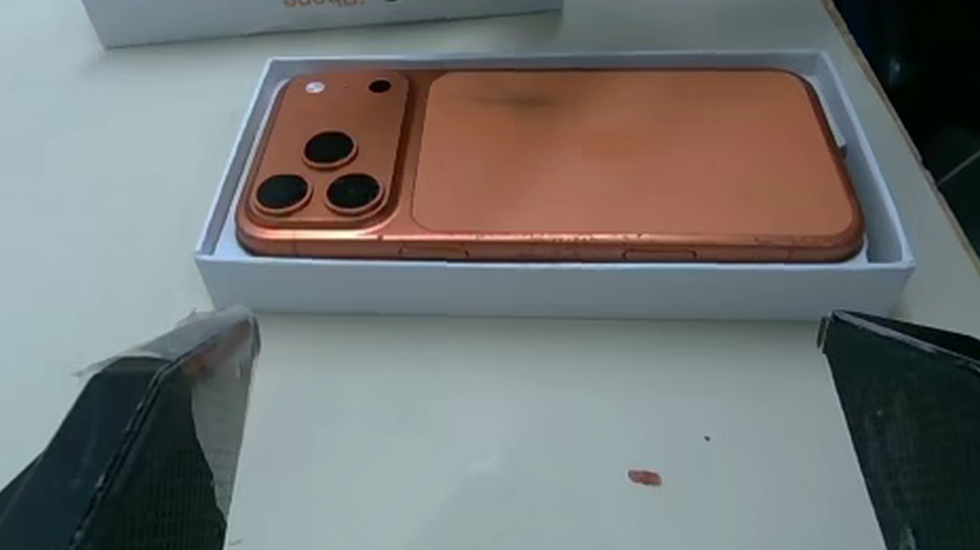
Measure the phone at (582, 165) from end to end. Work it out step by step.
Actual size ≈ 16.1 cm
Edge pixels: (251, 165), (841, 165)
Apparent size = 841 − 251 = 590 px
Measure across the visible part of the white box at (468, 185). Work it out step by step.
Actual size ≈ 18.0 cm
Edge pixels: (220, 185), (886, 185)
Apparent size = 886 − 220 = 666 px
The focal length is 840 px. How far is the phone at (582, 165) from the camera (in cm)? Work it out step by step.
Depth = focal length × actual size ÷ apparent size = 840 × 16.1 ÷ 590 = 22.9 cm
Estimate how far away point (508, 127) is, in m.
0.24
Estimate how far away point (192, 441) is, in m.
0.08
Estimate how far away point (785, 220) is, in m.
0.21
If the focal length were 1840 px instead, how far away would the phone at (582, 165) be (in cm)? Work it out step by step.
Depth = focal length × actual size ÷ apparent size = 1840 × 16.1 ÷ 590 = 50.2 cm
